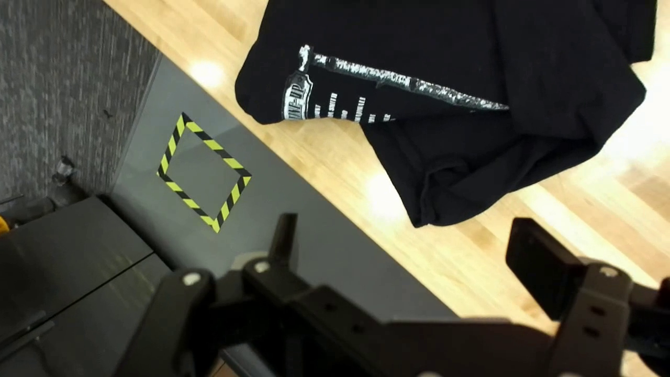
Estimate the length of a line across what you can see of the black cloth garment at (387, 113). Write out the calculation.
Actual size ≈ 39.3 cm
Edge pixels: (248, 113), (630, 113)
Apparent size = 630 - 248 = 382 px
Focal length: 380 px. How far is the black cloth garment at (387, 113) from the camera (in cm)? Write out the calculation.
Distance = focal length * actual size / apparent size = 380 * 39.3 / 382 = 39.1 cm
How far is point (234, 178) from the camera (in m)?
1.809
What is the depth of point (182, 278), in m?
0.102
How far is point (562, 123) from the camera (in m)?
0.352
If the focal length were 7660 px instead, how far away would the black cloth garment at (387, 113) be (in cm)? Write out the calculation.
Distance = focal length * actual size / apparent size = 7660 * 39.3 / 382 = 788.1 cm
